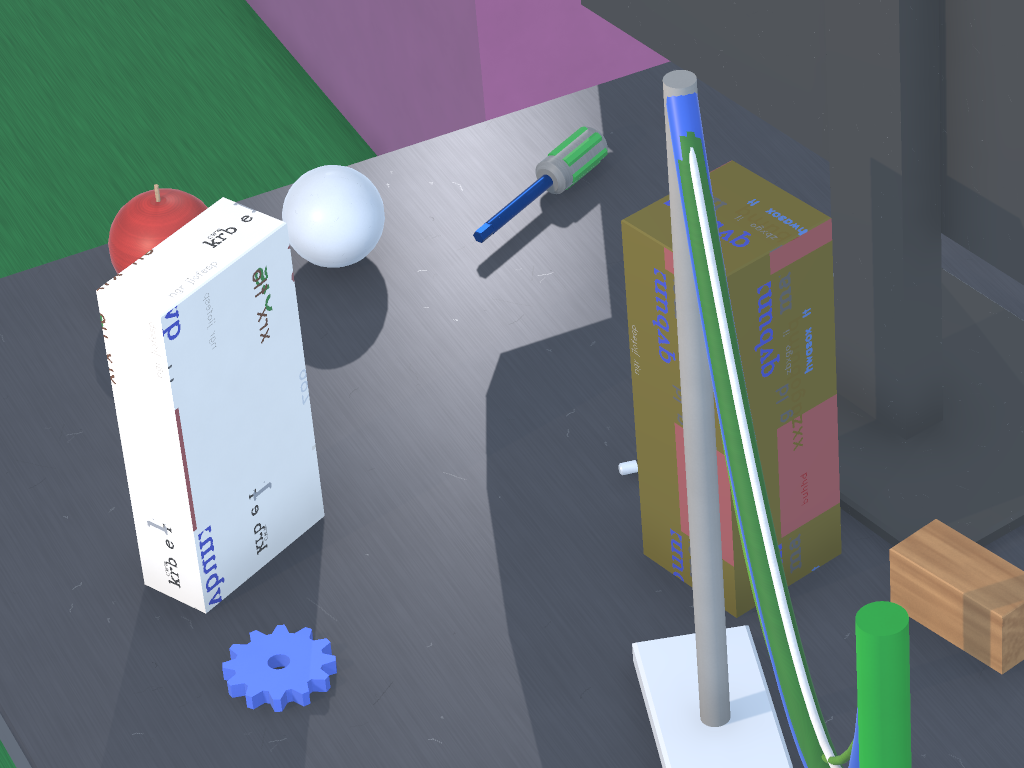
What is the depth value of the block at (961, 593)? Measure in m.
Estimated at 1.93 meters.
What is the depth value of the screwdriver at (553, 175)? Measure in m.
Estimated at 2.27 meters.
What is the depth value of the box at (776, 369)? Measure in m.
Estimated at 1.92 meters.
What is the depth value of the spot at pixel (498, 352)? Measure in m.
Estimated at 2.17 meters.
